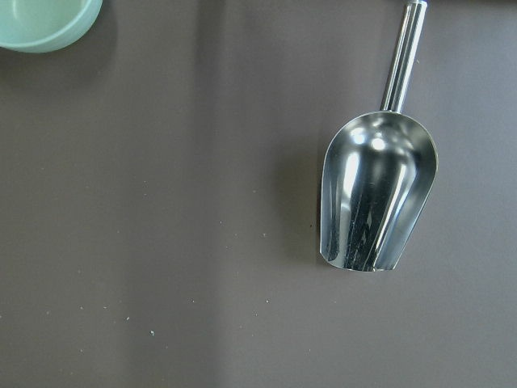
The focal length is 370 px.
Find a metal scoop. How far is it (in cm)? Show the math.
Pixel: (381, 159)
Opposite edges: (348, 123), (435, 152)
Size in pixels = sqrt((435 - 348)^2 + (152 - 123)^2) = 92 px
True size: about 7.7 cm
Depth = focal length * true size / size in pixels = 370 * 7.7 / 92 = 31.0 cm
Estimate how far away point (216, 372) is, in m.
0.355
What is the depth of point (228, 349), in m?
0.356
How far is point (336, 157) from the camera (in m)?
0.329
